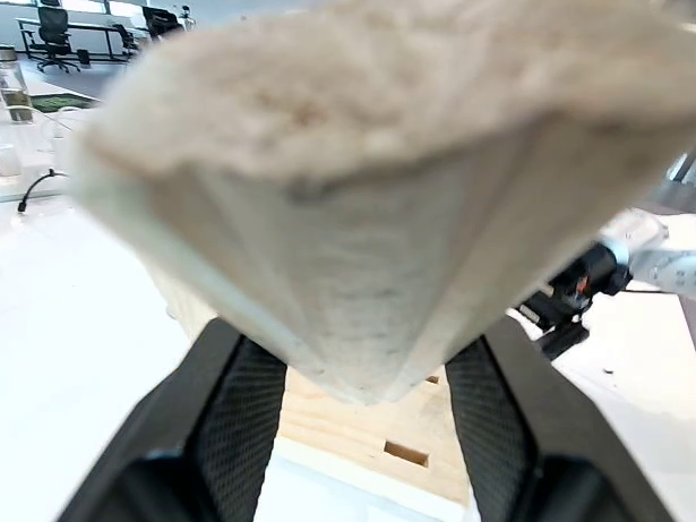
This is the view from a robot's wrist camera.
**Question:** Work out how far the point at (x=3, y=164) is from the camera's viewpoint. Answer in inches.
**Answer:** 23.4in.

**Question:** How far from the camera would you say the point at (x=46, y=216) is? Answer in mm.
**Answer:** 564mm.

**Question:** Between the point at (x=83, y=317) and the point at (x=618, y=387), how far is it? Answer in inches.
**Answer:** 23.7in.

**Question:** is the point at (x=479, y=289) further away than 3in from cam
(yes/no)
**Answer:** No.

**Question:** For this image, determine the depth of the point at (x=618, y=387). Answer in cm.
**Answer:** 36.8cm.

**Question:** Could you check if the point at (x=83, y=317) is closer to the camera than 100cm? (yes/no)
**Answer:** Yes.

